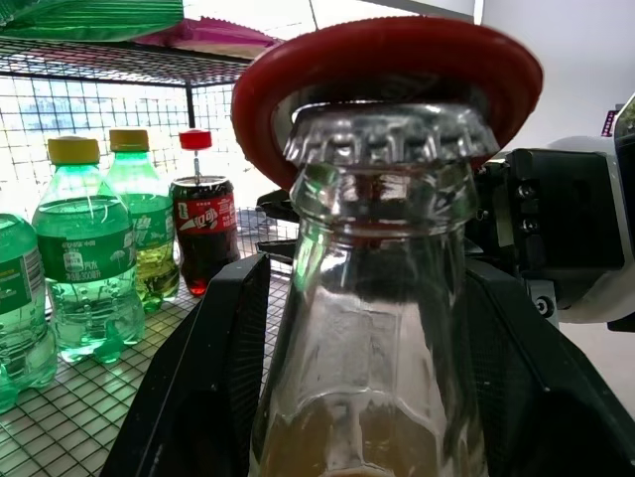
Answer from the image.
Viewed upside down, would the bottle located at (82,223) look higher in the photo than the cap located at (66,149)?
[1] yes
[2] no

1

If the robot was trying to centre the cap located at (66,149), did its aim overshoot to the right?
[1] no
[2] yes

2

